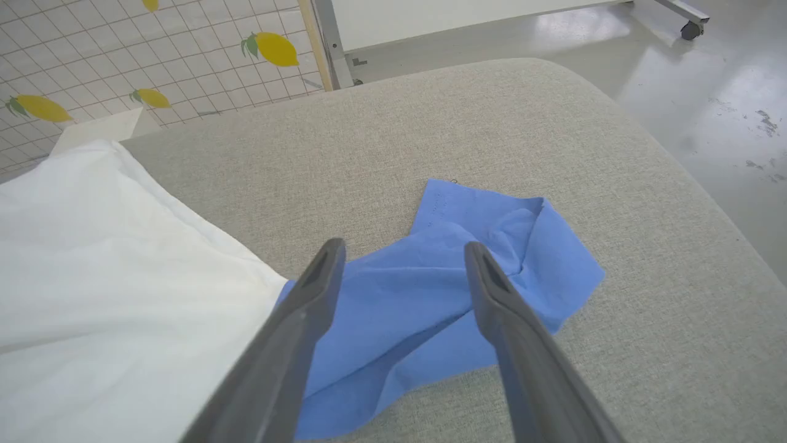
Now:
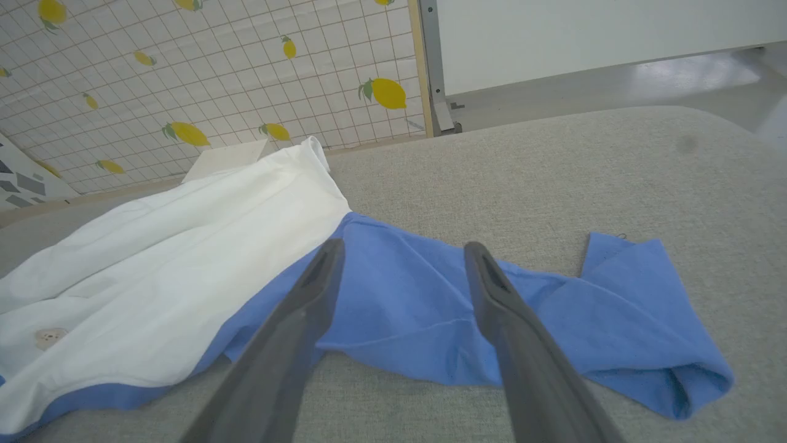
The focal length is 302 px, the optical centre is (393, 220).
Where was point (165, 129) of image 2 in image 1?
[10, 105]
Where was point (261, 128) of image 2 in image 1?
[132, 95]
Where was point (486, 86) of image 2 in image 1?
[384, 41]
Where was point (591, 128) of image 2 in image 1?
[448, 81]
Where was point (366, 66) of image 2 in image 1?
[245, 18]
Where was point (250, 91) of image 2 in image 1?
[109, 51]
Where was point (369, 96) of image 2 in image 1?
[254, 53]
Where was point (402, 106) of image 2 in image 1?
[294, 63]
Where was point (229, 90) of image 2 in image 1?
[82, 52]
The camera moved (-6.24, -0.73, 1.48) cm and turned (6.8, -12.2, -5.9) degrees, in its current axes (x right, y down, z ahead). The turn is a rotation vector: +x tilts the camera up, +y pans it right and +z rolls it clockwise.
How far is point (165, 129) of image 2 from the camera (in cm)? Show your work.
Match in image 1: (10, 105)
Lens distortion: too large to triangulate
Estimated depth ≈ 80.5 cm
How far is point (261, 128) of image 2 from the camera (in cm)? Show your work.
Match in image 1: (132, 95)
Lens distortion: too large to triangulate
Estimated depth ≈ 80.3 cm
